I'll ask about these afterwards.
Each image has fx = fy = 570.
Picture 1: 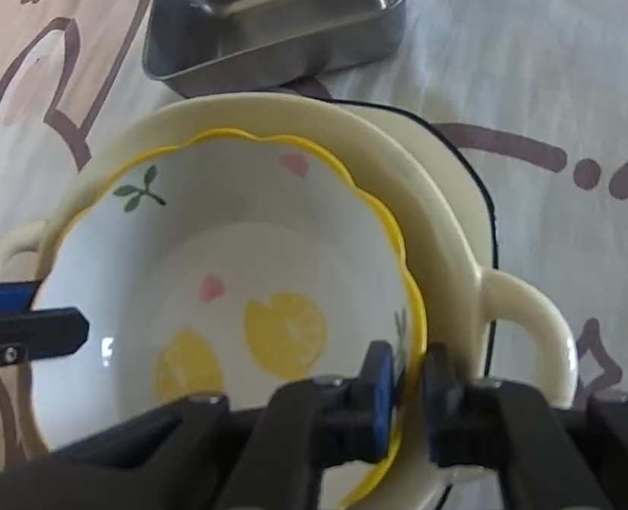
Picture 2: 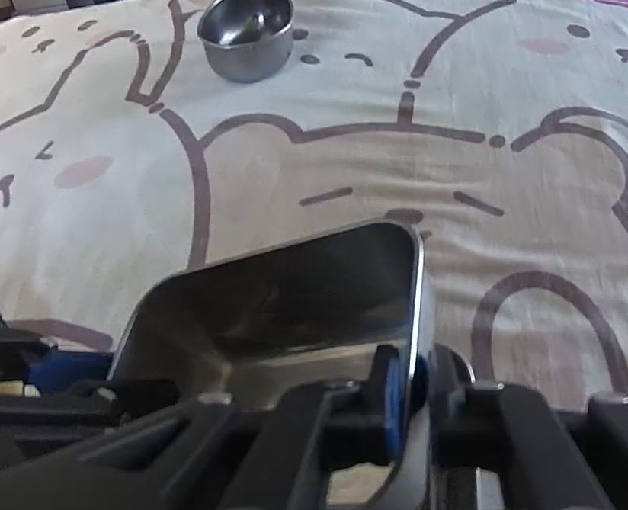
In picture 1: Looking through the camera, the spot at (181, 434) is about 81mm away.
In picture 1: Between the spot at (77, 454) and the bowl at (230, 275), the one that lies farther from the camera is the bowl at (230, 275).
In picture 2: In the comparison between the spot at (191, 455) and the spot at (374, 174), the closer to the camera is the spot at (191, 455).
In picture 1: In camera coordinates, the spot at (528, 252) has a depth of 218mm.
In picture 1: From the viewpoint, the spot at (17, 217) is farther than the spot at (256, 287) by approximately 137mm.
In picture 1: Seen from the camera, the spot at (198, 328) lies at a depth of 196mm.
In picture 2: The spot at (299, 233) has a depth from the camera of 367mm.
